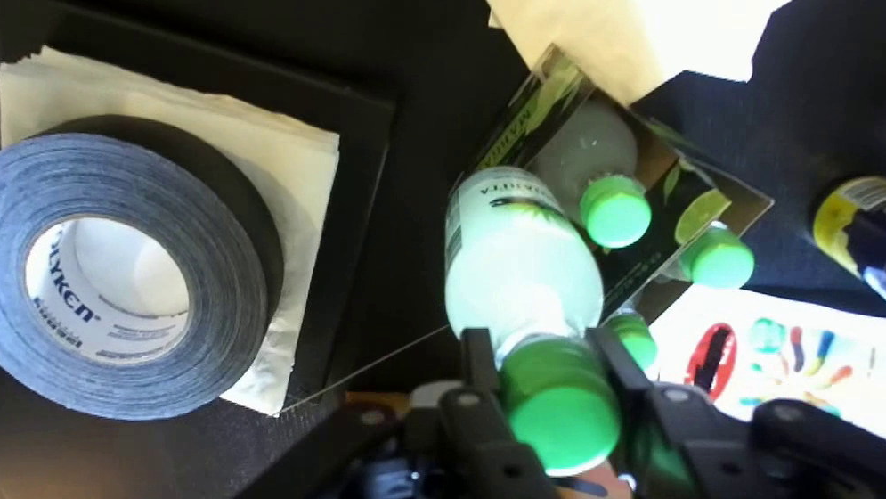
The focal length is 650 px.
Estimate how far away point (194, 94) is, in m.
0.357
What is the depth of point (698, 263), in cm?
27.6
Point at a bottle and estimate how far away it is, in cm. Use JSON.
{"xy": [586, 159], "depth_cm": 29.9}
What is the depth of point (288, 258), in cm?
36.6
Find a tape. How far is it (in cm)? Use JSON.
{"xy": [116, 177], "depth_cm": 29.6}
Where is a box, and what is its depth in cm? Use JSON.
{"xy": [697, 195], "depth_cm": 27.3}
